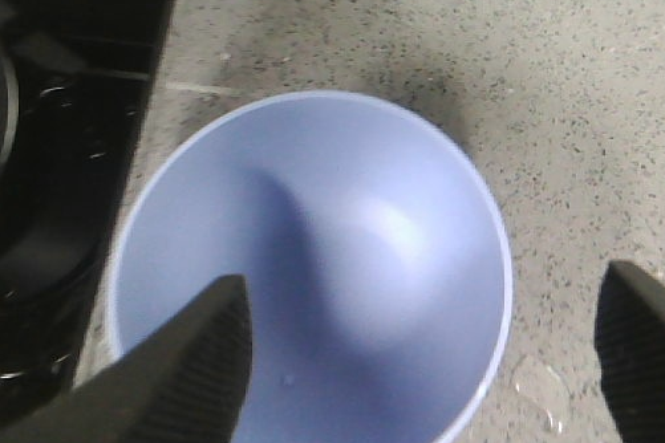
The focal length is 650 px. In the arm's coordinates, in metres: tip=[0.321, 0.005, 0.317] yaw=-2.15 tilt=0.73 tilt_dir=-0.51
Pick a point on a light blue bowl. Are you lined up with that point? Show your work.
Light blue bowl: pixel (361, 228)
Going straight down, the gripper lands at: (454, 354)
Offset right in the picture ≈ -0.042 m
Offset up in the picture ≈ 0.060 m
Picture right, in the arm's axes = (cos(yaw), sin(yaw)) = (cos(-2.15), sin(-2.15)) = (-0.547, -0.837)
Picture up, in the arm's axes = (-sin(yaw), cos(yaw)) = (0.837, -0.547)
Move = offset right * picture right + offset up * picture up = -0.042 * (-0.547, -0.837) + 0.060 * (0.837, -0.547) = (0.073, 0.002) m
New position = tip + move = (0.321, 0.005) + (0.073, 0.002) = (0.394, 0.007) m
Distance to move = sqrt(0.073^2 + 0.002^2) = 0.073 m
Lined up (within 0.02 m)? 0.073 >= 0.02, so no
